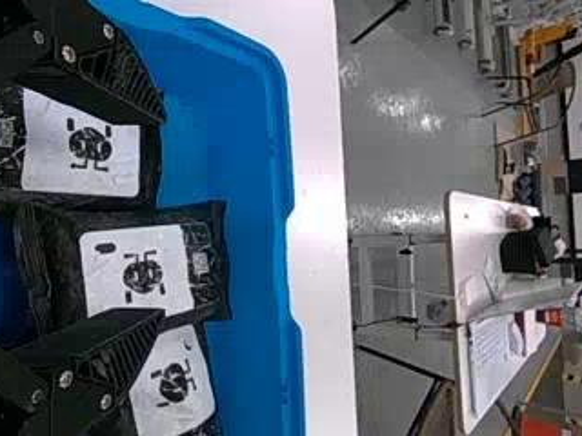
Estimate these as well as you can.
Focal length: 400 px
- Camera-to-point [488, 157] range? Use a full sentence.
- The image puts point [488, 157] at a depth of 3.81 meters.
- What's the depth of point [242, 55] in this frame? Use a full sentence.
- The z-distance from the camera to point [242, 55] is 0.27 meters.
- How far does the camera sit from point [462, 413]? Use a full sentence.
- In camera coordinates, point [462, 413] has a depth of 0.93 meters.
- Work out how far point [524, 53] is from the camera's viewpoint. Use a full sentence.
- Relative to the camera, point [524, 53] sits at a depth of 5.19 meters.
